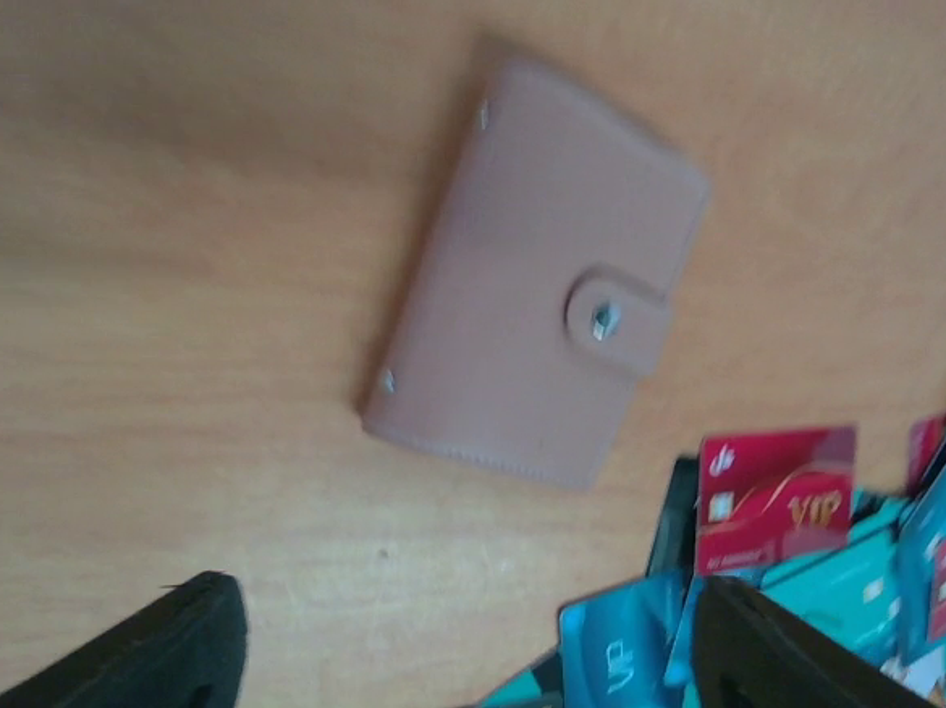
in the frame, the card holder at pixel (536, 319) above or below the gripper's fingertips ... above
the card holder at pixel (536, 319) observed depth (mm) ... 177
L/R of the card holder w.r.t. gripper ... right
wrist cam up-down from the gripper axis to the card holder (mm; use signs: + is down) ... -11
